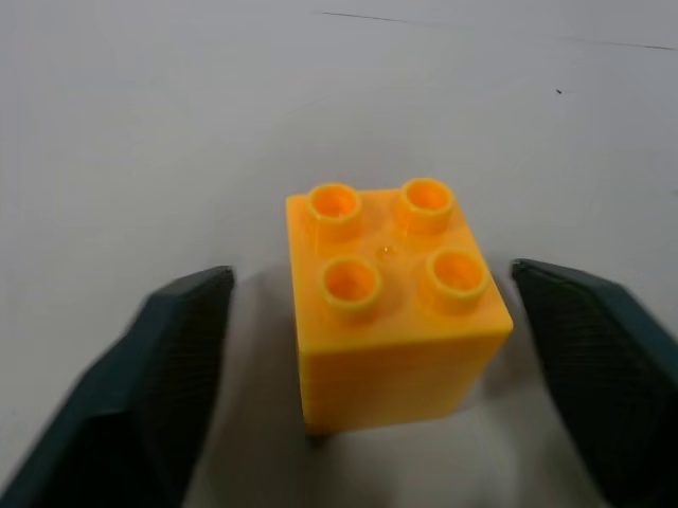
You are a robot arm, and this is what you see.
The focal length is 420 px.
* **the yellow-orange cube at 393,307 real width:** 0.036 m.
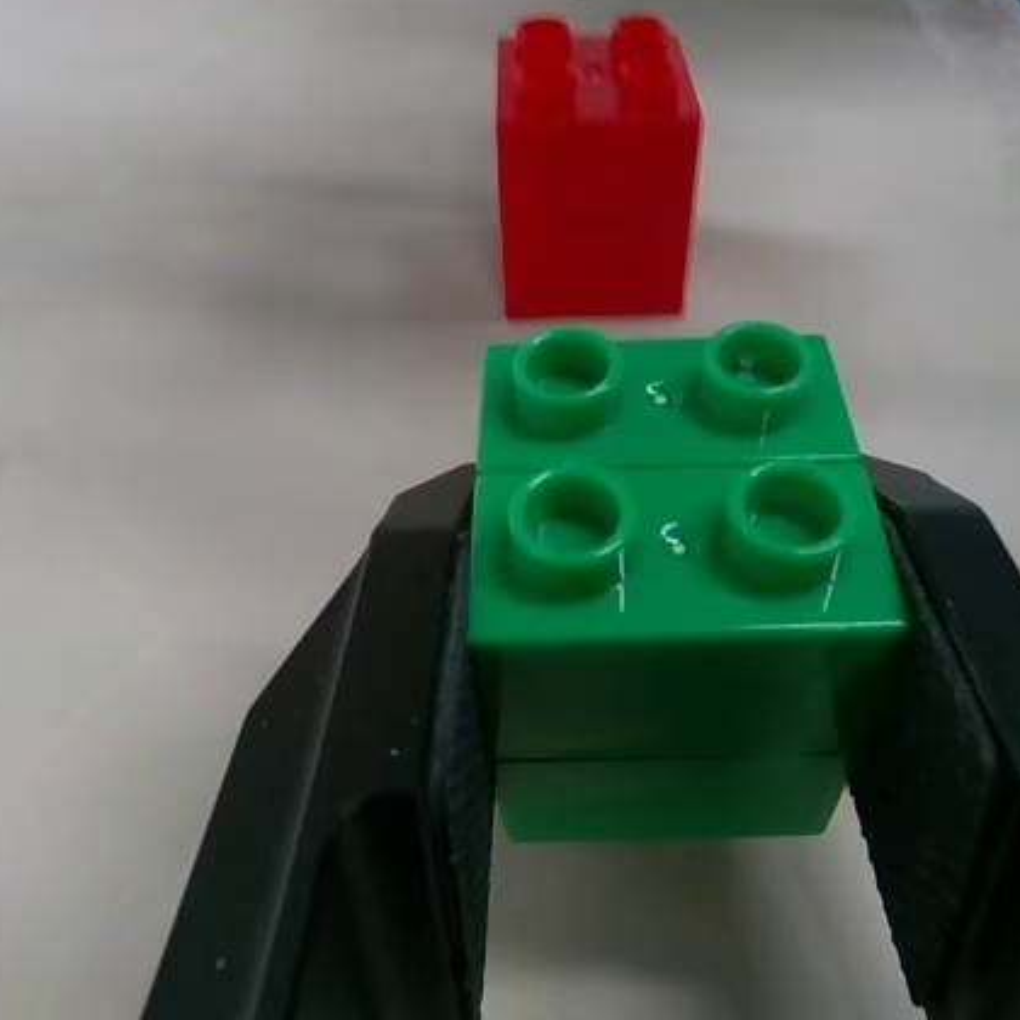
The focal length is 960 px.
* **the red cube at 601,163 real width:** 0.030 m.
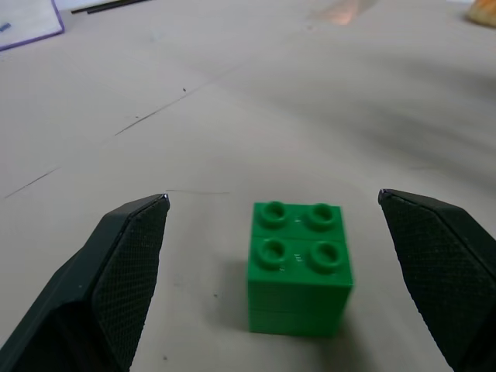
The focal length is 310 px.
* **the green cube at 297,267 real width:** 0.031 m.
